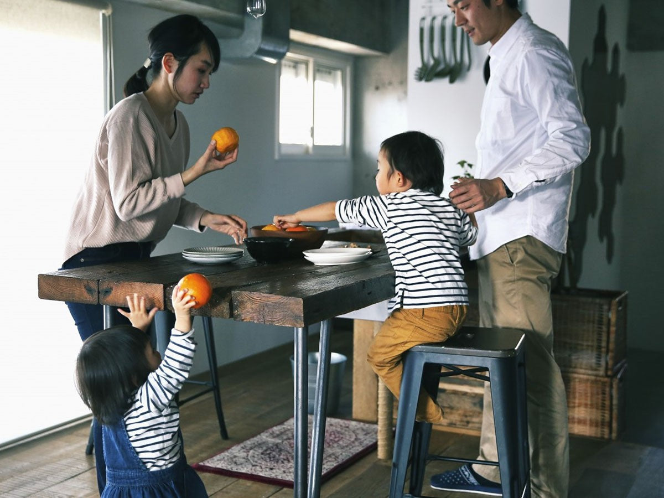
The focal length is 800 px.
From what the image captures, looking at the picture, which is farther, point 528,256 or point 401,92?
point 401,92

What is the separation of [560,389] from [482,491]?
470 millimetres

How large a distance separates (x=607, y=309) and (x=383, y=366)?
1.56 m

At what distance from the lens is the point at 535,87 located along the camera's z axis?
240cm

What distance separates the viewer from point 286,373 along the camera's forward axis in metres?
4.62

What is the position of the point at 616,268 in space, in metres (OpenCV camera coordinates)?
(1.92, 0.13, 5.41)

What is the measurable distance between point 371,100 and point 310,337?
2.08m

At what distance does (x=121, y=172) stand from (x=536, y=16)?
2.67m

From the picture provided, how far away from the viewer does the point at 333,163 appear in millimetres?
6176

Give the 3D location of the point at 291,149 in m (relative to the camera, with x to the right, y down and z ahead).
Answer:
(-0.29, -0.70, 5.61)

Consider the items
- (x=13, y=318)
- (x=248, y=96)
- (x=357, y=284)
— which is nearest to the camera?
(x=357, y=284)

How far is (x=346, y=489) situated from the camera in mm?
2885

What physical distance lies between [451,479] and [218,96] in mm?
2700

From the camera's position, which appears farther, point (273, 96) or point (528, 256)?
point (273, 96)

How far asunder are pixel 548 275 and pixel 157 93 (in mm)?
1380

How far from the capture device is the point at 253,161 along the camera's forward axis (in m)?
5.06

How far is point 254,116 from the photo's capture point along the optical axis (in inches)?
198

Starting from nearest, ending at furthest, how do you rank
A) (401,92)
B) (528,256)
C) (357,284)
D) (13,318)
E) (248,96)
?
(357,284) < (528,256) < (13,318) < (248,96) < (401,92)

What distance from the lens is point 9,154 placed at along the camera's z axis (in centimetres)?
329

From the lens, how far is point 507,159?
8.28 feet

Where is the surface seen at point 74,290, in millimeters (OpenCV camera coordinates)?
(-676, 108, 2096)

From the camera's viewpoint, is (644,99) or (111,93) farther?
(644,99)

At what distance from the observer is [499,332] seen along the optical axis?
233 centimetres
